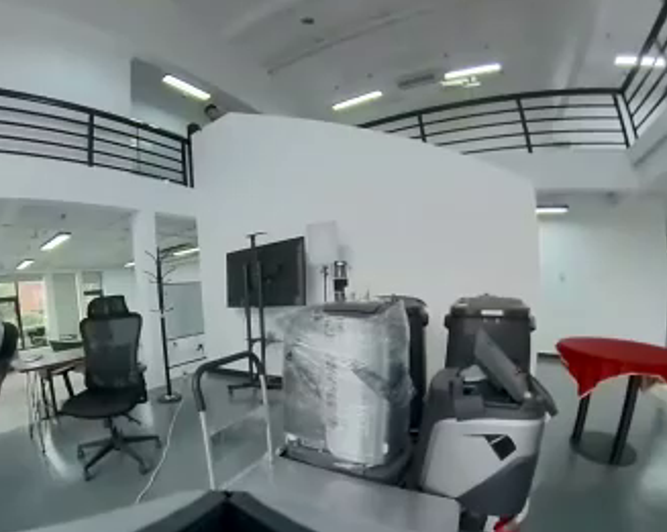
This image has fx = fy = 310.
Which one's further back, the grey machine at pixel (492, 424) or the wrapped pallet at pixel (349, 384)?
the wrapped pallet
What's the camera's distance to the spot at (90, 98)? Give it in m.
3.09 meters
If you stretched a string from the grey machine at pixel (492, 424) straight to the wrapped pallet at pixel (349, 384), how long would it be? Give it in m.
0.68 meters
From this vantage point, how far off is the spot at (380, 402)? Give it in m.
1.51 meters
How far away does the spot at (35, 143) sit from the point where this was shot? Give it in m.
2.38 meters
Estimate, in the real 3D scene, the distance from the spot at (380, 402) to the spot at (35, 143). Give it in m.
4.11 meters
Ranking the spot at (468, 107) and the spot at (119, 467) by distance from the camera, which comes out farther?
the spot at (468, 107)
